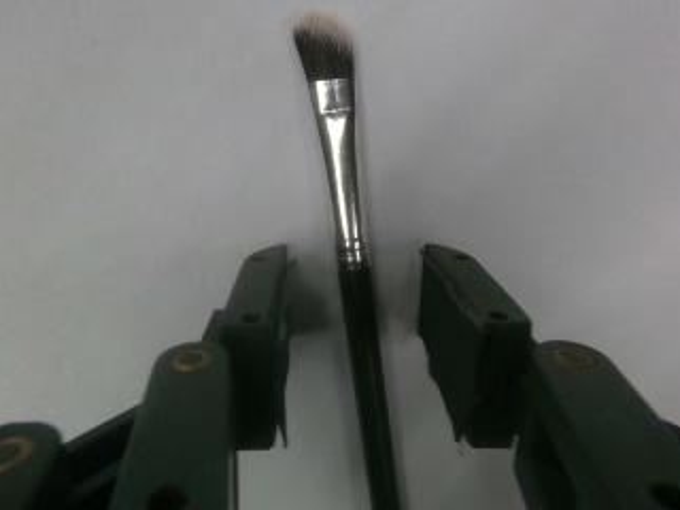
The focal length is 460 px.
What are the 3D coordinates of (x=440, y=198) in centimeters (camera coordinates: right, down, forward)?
(2.3, -1.3, 10.6)

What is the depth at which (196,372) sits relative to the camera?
6.1 cm

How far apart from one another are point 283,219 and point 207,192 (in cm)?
1.8

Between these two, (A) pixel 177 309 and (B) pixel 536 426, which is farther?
(A) pixel 177 309

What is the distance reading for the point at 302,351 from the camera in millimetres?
110

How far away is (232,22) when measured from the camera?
0.096 m

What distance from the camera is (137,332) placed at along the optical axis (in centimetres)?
10.7

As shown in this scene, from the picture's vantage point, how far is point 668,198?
0.360ft

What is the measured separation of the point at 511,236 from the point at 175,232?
7.7 cm

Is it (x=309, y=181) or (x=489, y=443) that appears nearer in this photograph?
(x=489, y=443)

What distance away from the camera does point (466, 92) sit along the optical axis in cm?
10.2

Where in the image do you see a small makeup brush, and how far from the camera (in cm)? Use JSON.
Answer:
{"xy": [345, 232], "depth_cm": 10.4}

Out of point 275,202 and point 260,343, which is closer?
point 260,343

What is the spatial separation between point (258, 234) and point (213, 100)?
0.031 m

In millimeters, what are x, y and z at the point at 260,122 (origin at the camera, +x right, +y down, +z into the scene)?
(-18, -29, 100)

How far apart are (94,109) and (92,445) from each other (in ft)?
0.235

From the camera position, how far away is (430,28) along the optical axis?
99 millimetres

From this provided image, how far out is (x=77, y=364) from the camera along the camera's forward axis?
4.22 inches
